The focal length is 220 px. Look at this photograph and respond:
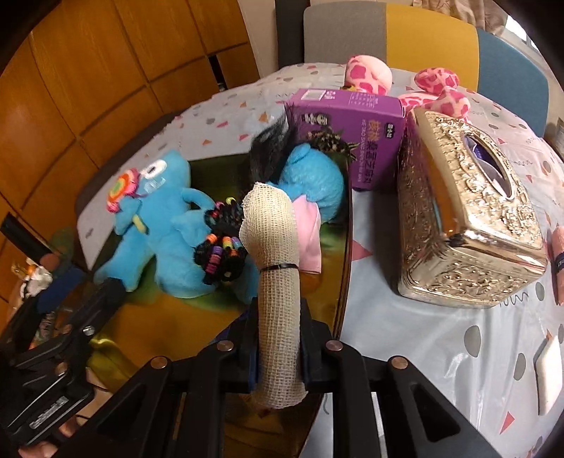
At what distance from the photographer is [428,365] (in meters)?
0.124

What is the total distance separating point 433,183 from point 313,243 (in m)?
0.103

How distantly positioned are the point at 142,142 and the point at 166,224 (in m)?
0.592

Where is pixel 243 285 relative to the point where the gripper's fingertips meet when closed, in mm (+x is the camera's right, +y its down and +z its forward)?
(-27, -6, 32)

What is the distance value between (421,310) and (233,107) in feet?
1.856

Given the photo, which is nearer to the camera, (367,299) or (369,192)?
(367,299)

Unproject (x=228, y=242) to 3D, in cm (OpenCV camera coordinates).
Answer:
(-3.7, -0.3, 16.1)

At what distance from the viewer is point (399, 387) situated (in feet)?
0.164

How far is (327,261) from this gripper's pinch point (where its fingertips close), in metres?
0.082

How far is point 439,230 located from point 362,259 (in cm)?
9.3

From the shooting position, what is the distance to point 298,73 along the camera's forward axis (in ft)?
1.791

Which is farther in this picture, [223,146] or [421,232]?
[223,146]

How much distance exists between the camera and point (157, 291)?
0.213 metres

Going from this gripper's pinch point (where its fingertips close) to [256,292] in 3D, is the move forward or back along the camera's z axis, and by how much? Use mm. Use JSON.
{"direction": "forward", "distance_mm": 28}

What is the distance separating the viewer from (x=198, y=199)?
0.707 feet

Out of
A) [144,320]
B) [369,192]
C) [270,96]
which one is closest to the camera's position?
[144,320]

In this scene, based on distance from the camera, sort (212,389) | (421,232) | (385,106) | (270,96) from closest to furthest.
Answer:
(212,389) → (421,232) → (385,106) → (270,96)

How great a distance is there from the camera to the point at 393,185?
0.695ft

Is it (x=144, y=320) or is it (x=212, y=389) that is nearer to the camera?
(x=212, y=389)

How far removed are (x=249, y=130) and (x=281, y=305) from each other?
371 millimetres

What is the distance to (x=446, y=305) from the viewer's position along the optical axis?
141 millimetres

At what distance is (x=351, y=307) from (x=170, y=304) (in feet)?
0.580

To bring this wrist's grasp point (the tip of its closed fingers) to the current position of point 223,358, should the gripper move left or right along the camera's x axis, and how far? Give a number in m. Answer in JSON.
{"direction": "left", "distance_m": 0.020}

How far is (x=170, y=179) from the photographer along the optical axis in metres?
0.213

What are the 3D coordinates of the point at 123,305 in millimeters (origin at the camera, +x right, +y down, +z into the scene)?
(-191, 73, 212)

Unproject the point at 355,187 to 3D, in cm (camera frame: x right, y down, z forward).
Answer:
(9.2, -6.9, 23.6)

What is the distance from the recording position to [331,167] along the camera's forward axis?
0.177m
